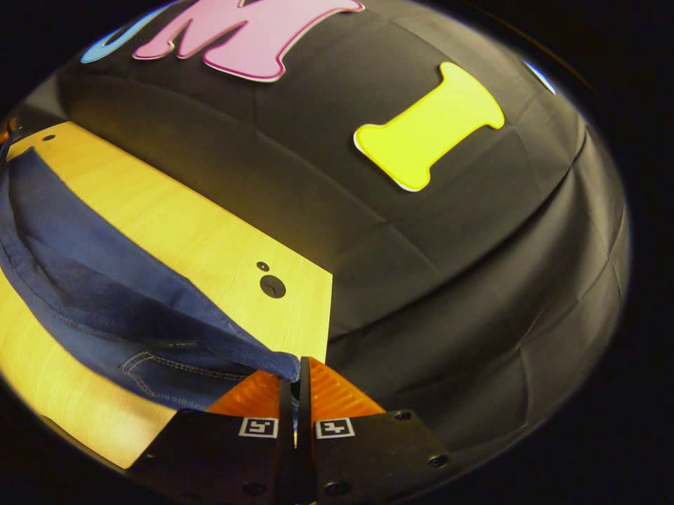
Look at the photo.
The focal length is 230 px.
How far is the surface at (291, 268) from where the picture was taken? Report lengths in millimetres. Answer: About 462 millimetres.
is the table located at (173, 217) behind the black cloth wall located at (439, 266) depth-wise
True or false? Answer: False.
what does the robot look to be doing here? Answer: handling a denim garment
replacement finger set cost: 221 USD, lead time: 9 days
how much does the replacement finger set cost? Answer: 221 USD
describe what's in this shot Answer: A gripper with orange fingers is at the edge of a light wood table with dark blue denim on it, in front of black fabric with colourful letters.
